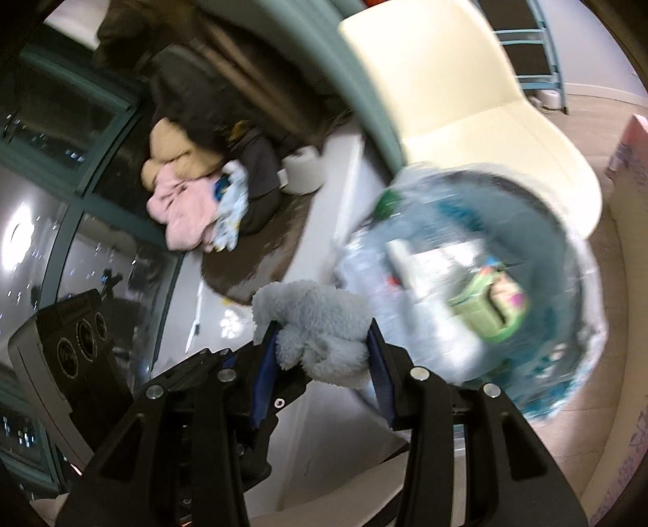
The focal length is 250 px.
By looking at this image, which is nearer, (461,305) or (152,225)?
(461,305)

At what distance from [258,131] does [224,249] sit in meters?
0.32

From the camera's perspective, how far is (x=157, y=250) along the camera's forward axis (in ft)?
2.86

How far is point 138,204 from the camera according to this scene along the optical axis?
2.551 feet

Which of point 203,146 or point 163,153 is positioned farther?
point 163,153

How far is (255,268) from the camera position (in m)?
0.49

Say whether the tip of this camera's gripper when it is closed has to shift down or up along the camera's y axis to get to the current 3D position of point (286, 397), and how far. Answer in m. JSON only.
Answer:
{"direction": "down", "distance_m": 0.025}

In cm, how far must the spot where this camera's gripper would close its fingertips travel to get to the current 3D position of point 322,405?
32.9

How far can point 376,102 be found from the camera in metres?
0.46

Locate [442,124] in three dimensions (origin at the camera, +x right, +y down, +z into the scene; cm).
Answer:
(33.0, -39.5, 53.9)

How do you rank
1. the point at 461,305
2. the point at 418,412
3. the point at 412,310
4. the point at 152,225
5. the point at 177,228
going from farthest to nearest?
the point at 152,225 → the point at 177,228 → the point at 412,310 → the point at 461,305 → the point at 418,412

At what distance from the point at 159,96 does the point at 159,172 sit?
21.7cm

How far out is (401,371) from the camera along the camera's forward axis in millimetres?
79

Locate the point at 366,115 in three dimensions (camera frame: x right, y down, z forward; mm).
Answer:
(93, -320, 441)

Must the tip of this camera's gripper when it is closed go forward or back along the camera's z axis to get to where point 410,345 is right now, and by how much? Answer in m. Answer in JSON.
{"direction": "forward", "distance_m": 0.103}

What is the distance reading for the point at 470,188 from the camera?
210 mm

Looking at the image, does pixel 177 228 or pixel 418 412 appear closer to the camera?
pixel 418 412

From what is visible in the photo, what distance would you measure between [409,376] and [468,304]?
6.78 inches

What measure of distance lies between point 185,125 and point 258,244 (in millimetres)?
291

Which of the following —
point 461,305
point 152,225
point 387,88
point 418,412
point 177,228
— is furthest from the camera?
point 152,225

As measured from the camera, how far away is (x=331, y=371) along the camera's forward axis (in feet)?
0.31

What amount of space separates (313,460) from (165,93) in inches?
31.67

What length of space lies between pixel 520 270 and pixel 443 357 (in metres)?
0.14

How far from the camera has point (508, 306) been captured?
0.18m

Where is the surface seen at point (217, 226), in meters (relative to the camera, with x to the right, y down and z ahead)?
(-0.266, -0.108, 0.591)

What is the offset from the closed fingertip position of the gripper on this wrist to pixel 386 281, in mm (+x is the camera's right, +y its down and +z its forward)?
(69, -23, 132)

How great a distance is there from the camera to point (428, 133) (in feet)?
1.85
